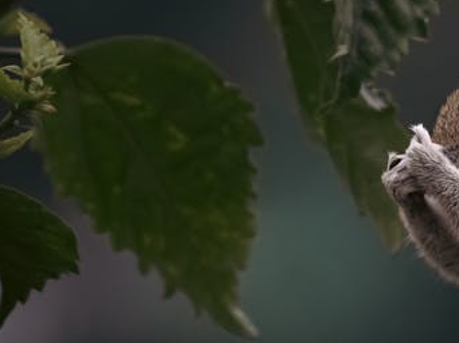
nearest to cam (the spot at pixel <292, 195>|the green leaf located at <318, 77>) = the green leaf located at <318, 77>
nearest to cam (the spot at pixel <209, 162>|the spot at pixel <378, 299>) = the spot at pixel <209, 162>
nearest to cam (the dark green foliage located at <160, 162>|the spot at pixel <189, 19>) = the dark green foliage located at <160, 162>
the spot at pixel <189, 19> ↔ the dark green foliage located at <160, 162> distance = 41.3 cm
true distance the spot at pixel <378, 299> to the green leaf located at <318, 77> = 42.7 cm
